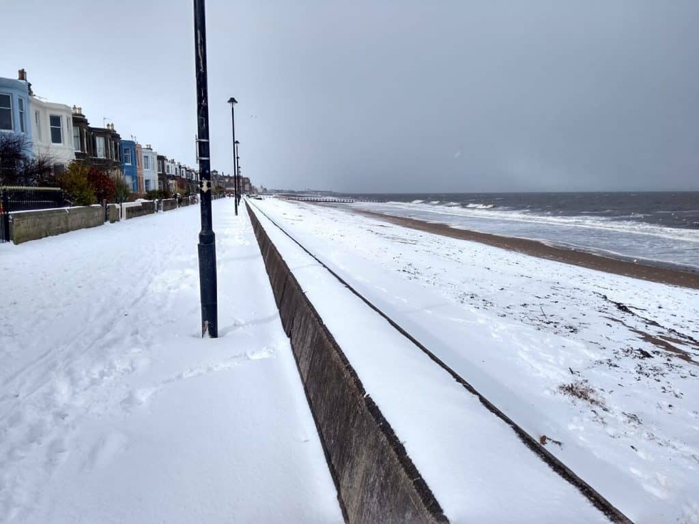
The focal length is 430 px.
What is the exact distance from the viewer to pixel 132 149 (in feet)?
171

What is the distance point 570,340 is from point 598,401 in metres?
2.10

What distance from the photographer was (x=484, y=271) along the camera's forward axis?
481 inches

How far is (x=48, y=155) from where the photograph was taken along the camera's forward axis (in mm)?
28625

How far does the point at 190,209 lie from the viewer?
134 ft

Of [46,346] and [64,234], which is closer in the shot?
[46,346]

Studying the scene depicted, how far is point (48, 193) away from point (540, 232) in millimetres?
29280

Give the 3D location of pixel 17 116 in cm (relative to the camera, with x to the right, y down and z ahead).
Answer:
(-2030, -891, 2603)

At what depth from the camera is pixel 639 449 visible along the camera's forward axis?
364 cm

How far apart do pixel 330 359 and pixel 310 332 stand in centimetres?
95

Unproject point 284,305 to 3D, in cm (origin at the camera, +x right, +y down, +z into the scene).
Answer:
(-100, 67, 654)

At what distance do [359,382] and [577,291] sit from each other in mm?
9355

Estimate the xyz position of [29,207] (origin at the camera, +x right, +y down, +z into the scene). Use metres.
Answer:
(-11.25, -1.91, 14.98)

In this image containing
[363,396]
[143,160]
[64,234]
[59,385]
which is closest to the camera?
[363,396]

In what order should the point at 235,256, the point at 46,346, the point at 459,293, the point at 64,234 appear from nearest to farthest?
1. the point at 46,346
2. the point at 459,293
3. the point at 235,256
4. the point at 64,234

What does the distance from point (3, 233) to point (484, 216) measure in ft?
148

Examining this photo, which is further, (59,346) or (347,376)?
(59,346)

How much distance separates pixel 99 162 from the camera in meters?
41.1

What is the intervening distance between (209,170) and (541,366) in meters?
4.85

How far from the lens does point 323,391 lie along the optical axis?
3.61 metres

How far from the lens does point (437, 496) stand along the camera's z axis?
1.88 meters

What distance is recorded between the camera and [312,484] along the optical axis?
9.48 feet

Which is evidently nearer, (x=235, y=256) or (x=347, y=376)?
(x=347, y=376)
